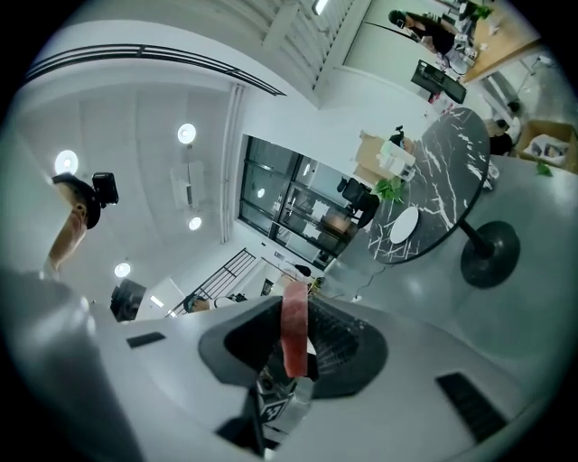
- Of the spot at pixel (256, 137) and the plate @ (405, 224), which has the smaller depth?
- the plate @ (405, 224)
